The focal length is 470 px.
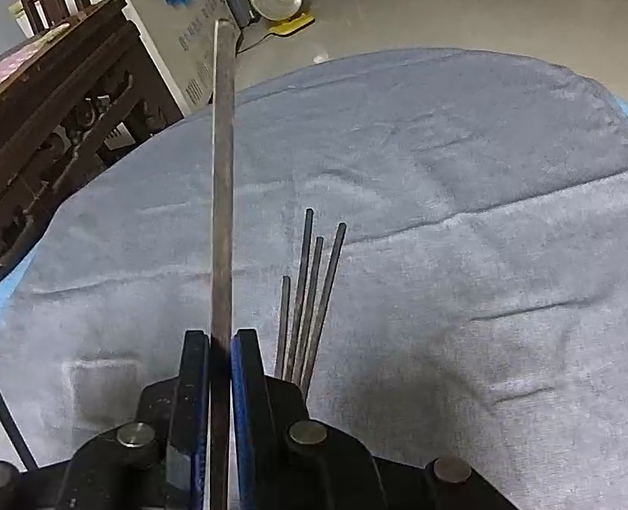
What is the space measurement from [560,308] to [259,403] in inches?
11.89

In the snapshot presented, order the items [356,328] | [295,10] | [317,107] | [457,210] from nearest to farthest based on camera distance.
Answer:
[356,328] < [457,210] < [317,107] < [295,10]

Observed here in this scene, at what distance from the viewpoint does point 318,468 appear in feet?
0.241

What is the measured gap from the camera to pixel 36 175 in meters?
0.614

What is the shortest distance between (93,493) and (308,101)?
61.9 cm

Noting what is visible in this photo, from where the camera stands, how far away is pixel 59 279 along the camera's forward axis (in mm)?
509

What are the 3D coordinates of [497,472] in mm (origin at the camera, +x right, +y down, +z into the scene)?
(124, 138, 260)

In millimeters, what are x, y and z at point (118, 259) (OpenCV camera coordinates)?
(-225, 8, 504)

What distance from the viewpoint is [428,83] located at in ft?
1.866

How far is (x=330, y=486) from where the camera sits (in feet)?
0.223

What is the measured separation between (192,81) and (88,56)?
4.033ft

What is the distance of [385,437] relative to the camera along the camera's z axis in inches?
11.76

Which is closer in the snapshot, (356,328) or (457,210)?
(356,328)

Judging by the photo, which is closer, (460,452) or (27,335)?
(460,452)

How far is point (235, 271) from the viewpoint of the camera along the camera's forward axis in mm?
443

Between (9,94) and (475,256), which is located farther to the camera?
(9,94)

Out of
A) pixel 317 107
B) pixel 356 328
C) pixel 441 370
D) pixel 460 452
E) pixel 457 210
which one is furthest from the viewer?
pixel 317 107

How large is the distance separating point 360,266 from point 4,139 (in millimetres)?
534

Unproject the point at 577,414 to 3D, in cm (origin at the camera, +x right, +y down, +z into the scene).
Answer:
(18.3, 10.7, 26.4)

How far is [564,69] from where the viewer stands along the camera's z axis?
50.7cm

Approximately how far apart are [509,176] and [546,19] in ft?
6.522

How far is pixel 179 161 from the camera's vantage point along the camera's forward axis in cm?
61.8

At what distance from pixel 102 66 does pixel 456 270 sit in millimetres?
751
